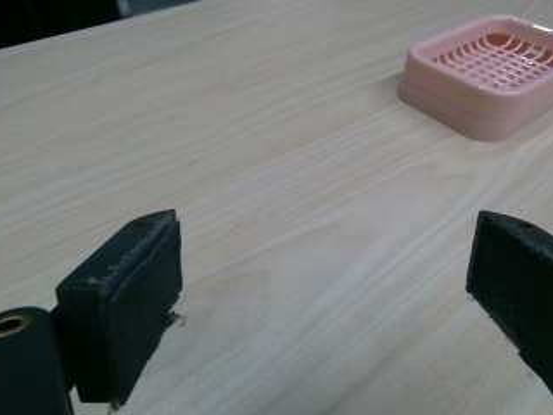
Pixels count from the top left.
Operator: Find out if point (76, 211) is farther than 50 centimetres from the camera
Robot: no
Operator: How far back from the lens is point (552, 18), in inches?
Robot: The camera is 14.2 inches from point (552, 18).
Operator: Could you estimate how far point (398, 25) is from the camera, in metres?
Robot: About 0.358 metres from the camera.
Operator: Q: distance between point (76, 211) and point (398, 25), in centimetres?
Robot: ~32.5 centimetres
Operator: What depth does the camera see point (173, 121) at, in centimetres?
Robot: It's roughly 26.2 centimetres from the lens.
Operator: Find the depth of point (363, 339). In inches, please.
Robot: The camera is 6.1 inches from point (363, 339).
